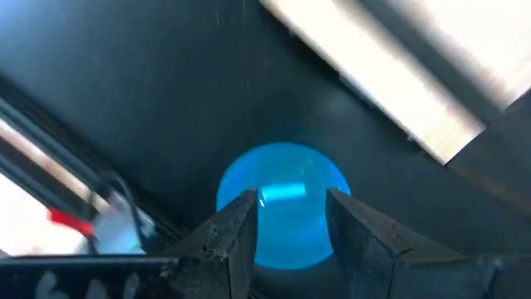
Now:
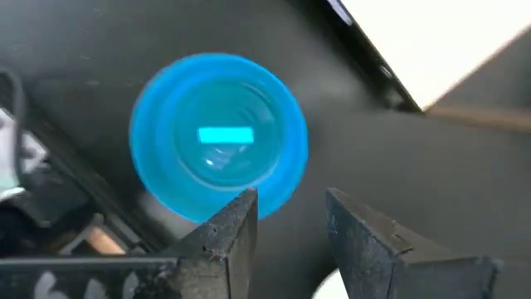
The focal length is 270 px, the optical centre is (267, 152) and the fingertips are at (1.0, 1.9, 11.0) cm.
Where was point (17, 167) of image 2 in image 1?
[139, 234]
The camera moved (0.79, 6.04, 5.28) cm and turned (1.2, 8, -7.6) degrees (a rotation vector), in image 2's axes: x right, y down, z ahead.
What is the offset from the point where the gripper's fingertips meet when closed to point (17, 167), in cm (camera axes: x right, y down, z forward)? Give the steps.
Match in image 1: (139, 234)
Lens distortion: small
Corrected for the turn = (139, 234) rotated by (-1.2, -8, 7.6) degrees = (77, 226)
Disparity in x = 77 - 17 = 60 px
Pixels from centre = 77 - 267 = -190 px
Depth = (focal length * move right - pixels from centre * move ahead) / disparity = (270 * 0.79 - (-190) * 5.28) / 60 = (213.3 - (-1003.2)) / 60 = 1216.5 / 60 = 20.3 cm
Right of the camera ~ -19.2 cm
Down from the camera ~ 1.2 cm
From the fingertips = (right, down, depth) - fingertips = (-19.2, 1.2, 20.3) - (1.0, 1.9, 11.0) = (-20.2, -0.7, 9.3) cm
Would closing now pinch that exact spot? no
